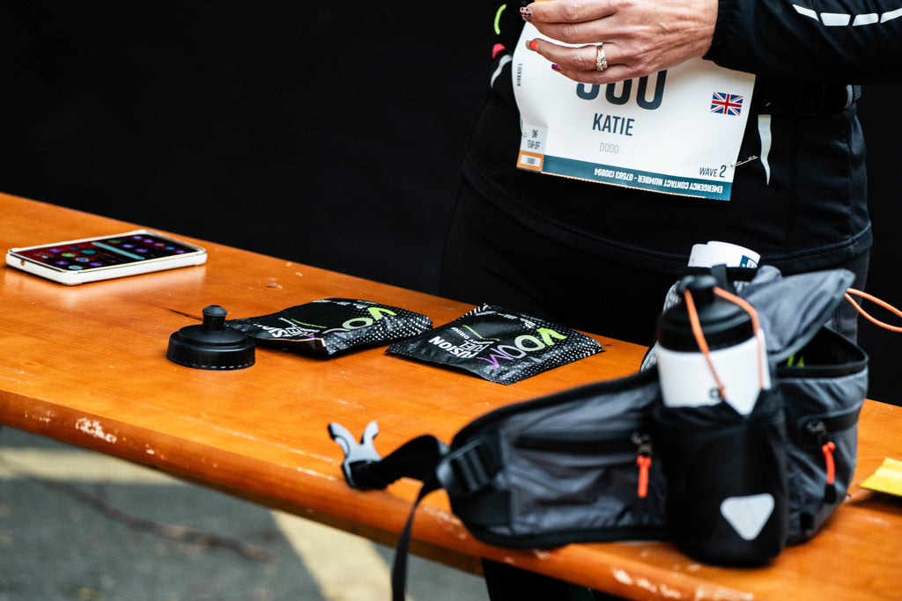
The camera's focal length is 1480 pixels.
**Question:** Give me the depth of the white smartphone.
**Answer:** That's 129.8 centimetres.

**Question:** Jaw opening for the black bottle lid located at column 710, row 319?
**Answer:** It's about 5.1 centimetres across.

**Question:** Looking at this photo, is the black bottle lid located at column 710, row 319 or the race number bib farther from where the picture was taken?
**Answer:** The race number bib, by depth.

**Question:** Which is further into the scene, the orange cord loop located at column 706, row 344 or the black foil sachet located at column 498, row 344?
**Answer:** The black foil sachet sits farther back.

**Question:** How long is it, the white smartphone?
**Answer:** I'd say 17.4 centimetres.

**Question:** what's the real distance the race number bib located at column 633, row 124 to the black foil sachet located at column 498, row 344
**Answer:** The distance is about 21.3 centimetres.

